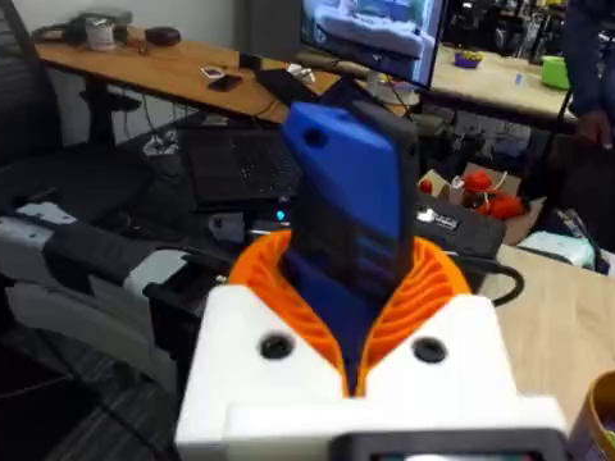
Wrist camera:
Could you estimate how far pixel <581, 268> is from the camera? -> Close to 83.2cm.
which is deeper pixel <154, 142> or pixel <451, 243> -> Pixel <154, 142> is more distant.
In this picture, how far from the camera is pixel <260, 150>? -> It's 108.5cm away.
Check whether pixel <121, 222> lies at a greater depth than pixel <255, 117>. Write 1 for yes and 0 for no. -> 1
